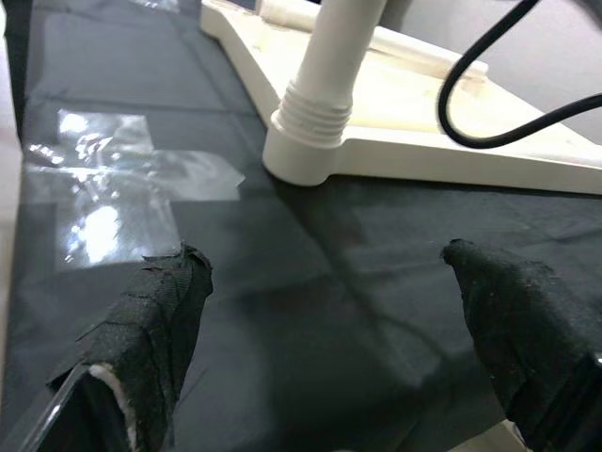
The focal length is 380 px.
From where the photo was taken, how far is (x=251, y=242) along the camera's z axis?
0.217m

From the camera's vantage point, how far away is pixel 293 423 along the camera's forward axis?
0.476 ft

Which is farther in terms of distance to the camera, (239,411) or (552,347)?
(239,411)

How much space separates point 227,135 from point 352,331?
0.194 metres

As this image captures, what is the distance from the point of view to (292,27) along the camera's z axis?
1.527 feet

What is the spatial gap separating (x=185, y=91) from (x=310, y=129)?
0.164 meters

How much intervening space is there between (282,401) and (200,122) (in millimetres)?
237

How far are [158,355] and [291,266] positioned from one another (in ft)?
0.471

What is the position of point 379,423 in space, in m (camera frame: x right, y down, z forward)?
(0.032, 0.085, 0.164)

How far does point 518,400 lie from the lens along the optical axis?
0.241ft

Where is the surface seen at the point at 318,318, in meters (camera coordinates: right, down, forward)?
(0.007, 0.045, 0.188)

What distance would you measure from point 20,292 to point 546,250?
0.352m

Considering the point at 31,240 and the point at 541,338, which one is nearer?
the point at 541,338

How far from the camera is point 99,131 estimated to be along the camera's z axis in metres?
0.263

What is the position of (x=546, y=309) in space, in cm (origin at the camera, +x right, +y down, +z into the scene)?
(4.4, 1.5, 6.9)

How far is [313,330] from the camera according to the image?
0.181 meters

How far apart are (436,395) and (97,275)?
166mm

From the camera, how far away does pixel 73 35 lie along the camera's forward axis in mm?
391

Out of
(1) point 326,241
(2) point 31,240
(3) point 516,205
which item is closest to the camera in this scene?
(2) point 31,240

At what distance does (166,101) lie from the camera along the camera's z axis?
1.077ft

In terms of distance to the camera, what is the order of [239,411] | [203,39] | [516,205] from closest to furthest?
[239,411], [516,205], [203,39]

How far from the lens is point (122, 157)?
246mm
